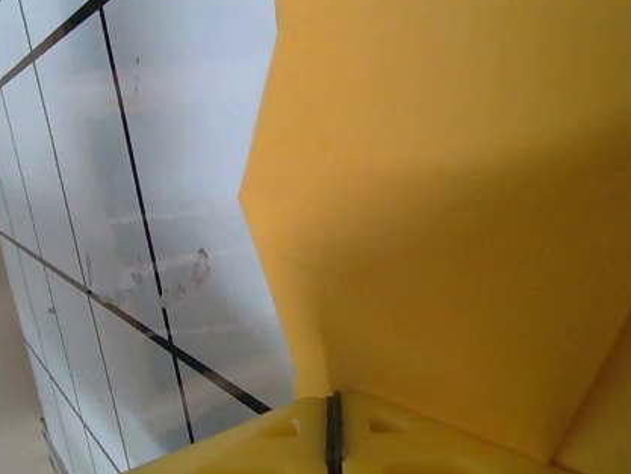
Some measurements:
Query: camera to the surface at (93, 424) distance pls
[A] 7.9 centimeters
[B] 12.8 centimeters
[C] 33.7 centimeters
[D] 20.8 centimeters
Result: [C] 33.7 centimeters
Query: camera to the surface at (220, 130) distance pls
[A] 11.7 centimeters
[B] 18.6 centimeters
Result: [A] 11.7 centimeters
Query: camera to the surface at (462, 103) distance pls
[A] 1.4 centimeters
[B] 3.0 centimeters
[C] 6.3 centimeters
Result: [C] 6.3 centimeters
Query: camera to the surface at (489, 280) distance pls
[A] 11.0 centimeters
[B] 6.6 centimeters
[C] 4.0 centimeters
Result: [B] 6.6 centimeters
